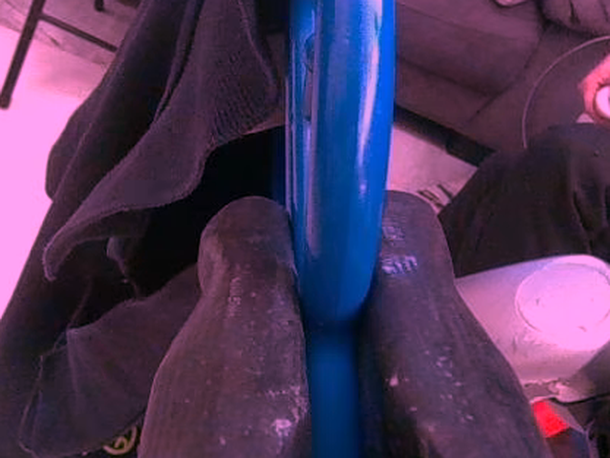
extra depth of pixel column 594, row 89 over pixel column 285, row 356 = 66.4 cm.
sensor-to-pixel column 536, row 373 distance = 34.9 cm.
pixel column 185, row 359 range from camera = 6.3 cm.
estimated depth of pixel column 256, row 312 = 6.6 cm.
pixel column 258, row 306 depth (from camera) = 6.7 cm.
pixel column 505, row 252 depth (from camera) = 72.5 cm.
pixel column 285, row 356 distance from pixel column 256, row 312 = 0.6 cm.
